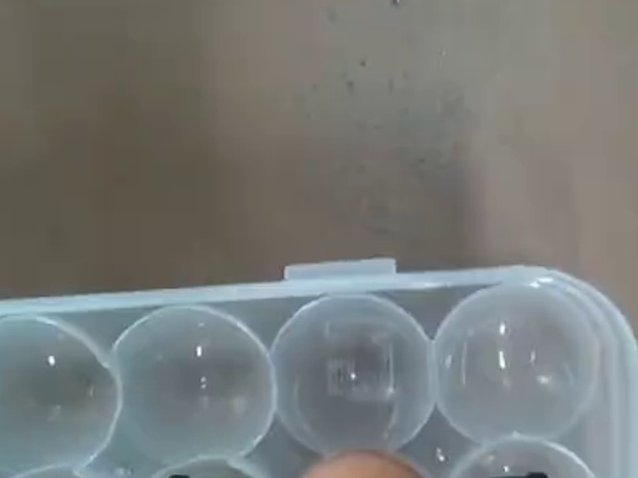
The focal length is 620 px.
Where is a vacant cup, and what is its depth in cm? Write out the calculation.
Position in the image: (351, 356)
Edge pixels: (276, 377), (431, 369)
Size in pixels = sqrt((431 - 276)^2 + (377 - 369)^2) = 155 px
Real size ≈ 4.7 cm
Distance = focal length * real size / size in pixels = 620 * 4.7 / 155 = 18.8 cm
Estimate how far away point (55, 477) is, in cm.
19.3
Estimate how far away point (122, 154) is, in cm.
19.9
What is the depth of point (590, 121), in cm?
19.7
